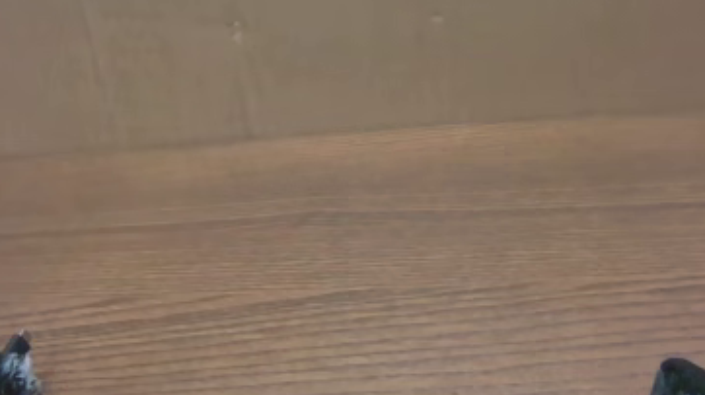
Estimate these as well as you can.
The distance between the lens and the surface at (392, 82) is 0.613 meters.
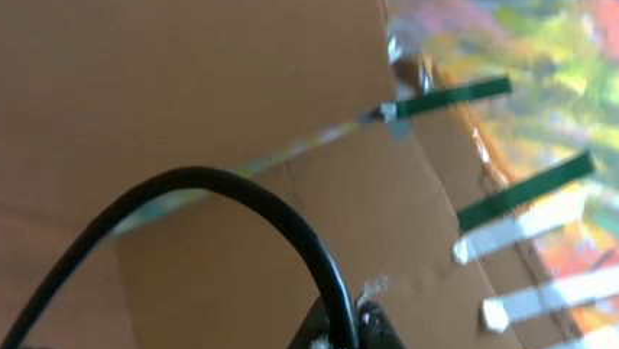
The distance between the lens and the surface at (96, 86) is 0.680 meters.
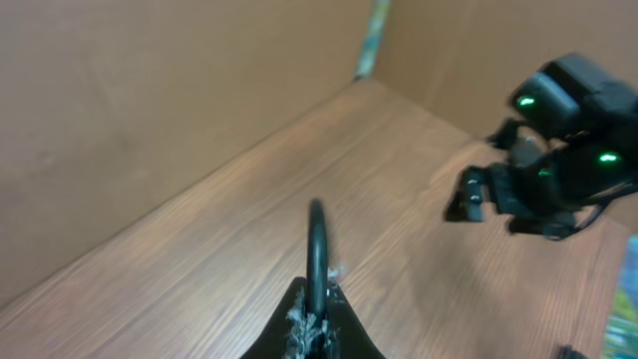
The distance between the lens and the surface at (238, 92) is 0.658 meters.
